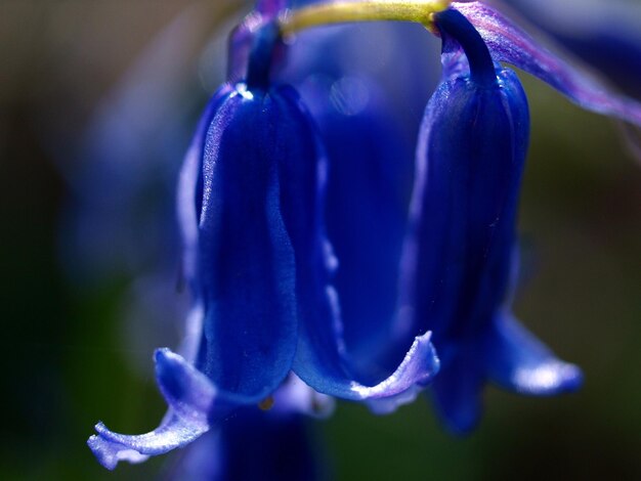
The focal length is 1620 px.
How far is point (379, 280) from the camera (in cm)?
9.7
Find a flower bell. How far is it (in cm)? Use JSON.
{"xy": [255, 273], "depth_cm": 8.0}
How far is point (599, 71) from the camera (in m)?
0.10
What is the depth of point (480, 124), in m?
0.08
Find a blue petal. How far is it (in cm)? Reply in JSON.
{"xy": [316, 278], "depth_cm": 8.1}
